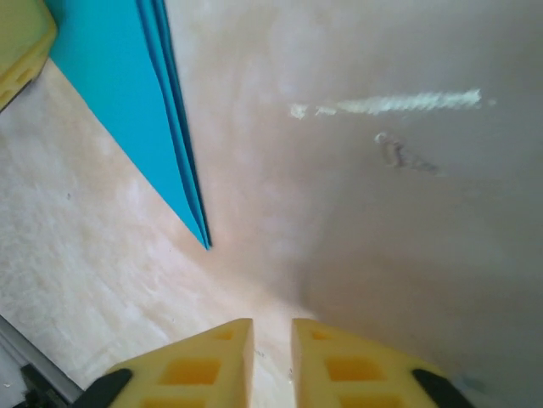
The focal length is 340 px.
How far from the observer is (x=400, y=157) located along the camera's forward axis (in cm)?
7.0

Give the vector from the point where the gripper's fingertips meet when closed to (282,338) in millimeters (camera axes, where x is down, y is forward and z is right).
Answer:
(7, 15, 3)

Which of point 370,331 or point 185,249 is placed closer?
point 370,331

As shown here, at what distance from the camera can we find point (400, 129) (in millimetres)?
68

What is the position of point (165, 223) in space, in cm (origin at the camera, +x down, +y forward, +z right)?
(0.6, 13.0, -4.1)

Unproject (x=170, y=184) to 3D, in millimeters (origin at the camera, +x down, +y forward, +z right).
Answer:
(-8, 119, -36)

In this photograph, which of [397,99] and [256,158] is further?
[256,158]

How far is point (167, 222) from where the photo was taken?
130 millimetres

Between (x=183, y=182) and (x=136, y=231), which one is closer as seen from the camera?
(x=183, y=182)

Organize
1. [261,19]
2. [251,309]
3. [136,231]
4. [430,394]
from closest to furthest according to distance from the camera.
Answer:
[430,394]
[261,19]
[251,309]
[136,231]

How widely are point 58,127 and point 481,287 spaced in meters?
0.19

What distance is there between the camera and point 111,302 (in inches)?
7.35

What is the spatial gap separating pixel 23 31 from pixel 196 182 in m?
0.08

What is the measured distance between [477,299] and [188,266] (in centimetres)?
9.6

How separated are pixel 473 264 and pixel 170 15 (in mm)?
103

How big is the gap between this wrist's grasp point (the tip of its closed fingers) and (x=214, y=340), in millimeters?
23

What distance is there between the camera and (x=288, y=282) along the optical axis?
0.10 metres

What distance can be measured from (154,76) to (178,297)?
87 mm

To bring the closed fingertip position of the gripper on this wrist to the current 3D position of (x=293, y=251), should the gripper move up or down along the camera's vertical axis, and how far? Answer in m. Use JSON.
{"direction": "up", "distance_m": 0.023}

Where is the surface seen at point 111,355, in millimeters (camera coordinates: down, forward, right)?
(95, 213, -103)

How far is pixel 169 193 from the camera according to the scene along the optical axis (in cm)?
12.1

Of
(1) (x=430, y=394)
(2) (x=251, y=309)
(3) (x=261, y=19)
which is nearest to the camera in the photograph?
(1) (x=430, y=394)

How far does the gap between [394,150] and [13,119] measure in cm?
22.6

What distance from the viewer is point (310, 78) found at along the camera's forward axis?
7.7 centimetres

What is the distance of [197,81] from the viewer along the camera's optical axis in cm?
9.9

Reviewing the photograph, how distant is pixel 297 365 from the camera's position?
0.08 m

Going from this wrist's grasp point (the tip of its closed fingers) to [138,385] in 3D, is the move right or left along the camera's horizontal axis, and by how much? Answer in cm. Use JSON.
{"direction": "left", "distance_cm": 2.4}
